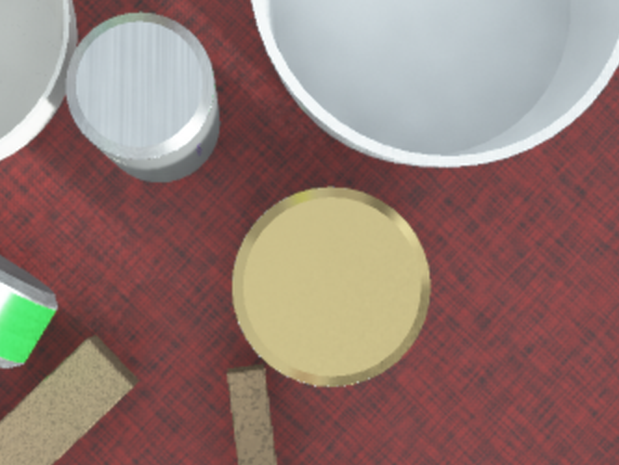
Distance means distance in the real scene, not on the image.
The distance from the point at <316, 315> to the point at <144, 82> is 10.7 centimetres.
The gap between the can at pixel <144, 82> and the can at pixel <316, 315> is 3.7 centimetres.
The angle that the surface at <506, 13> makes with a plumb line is 90°.
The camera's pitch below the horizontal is 87°.
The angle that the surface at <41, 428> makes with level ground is 0°.
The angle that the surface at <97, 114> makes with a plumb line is 89°.
